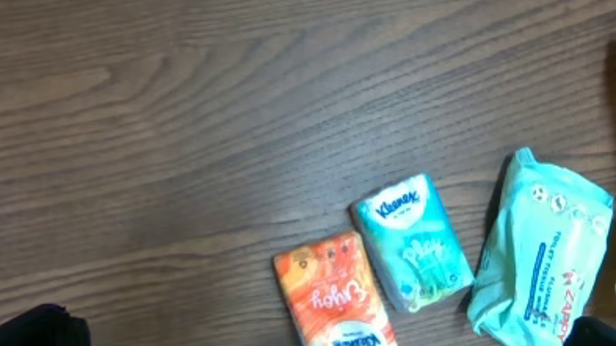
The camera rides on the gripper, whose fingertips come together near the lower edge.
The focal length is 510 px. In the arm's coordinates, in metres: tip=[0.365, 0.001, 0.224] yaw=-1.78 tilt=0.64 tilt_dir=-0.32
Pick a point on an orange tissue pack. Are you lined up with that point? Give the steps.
Orange tissue pack: pixel (325, 273)
Where the gripper would land if lowered vertically: (291, 277)
Gap right in the image: about 0.019 m
Gap up in the image: about 0.002 m
Image right, in the arm's axes = (cos(yaw), sin(yaw)) = (cos(-1.78), sin(-1.78)) = (-0.208, -0.978)
Image up, in the arm's axes = (-sin(yaw), cos(yaw)) = (0.978, -0.208)
Move = gap right * image right + gap up * image up = 0.019 * (-0.208, -0.978) + 0.002 * (0.978, -0.208) = (-0.002, -0.019) m
New position = tip + move = (0.365, 0.001) + (-0.002, -0.019) = (0.363, -0.018) m
Distance to move = sqrt((-0.002)^2 + (-0.019)^2) = 0.019 m
Lined up (within 0.02 m)? 0.019 < 0.02, so yes
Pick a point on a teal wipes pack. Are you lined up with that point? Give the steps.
Teal wipes pack: pixel (547, 241)
Where the gripper would land if lowered vertically: (291, 277)
Gap right in the image: about 0.158 m
Gap up in the image: about 0.020 m
Image right, in the arm's axes = (cos(yaw), sin(yaw)) = (cos(-1.78), sin(-1.78)) = (-0.208, -0.978)
Image up, in the arm's axes = (-sin(yaw), cos(yaw)) = (0.978, -0.208)
Move = gap right * image right + gap up * image up = 0.158 * (-0.208, -0.978) + 0.020 * (0.978, -0.208) = (-0.013, -0.159) m
New position = tip + move = (0.365, 0.001) + (-0.013, -0.159) = (0.352, -0.158) m
Distance to move = sqrt((-0.013)^2 + (-0.159)^2) = 0.160 m
Lined up (within 0.02 m)? 0.160 >= 0.02, so no
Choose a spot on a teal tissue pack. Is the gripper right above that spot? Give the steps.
Teal tissue pack: pixel (402, 218)
Where the gripper would land if lowered vertically: (291, 277)
Gap right in the image: about 0.064 m
Gap up in the image: about 0.034 m
Image right, in the arm's axes = (cos(yaw), sin(yaw)) = (cos(-1.78), sin(-1.78)) = (-0.208, -0.978)
Image up, in the arm's axes = (-sin(yaw), cos(yaw)) = (0.978, -0.208)
Move = gap right * image right + gap up * image up = 0.064 * (-0.208, -0.978) + 0.034 * (0.978, -0.208) = (0.020, -0.070) m
New position = tip + move = (0.365, 0.001) + (0.020, -0.070) = (0.385, -0.069) m
Distance to move = sqrt(0.020^2 + (-0.070)^2) = 0.073 m
Lined up (within 0.02 m)? 0.073 >= 0.02, so no
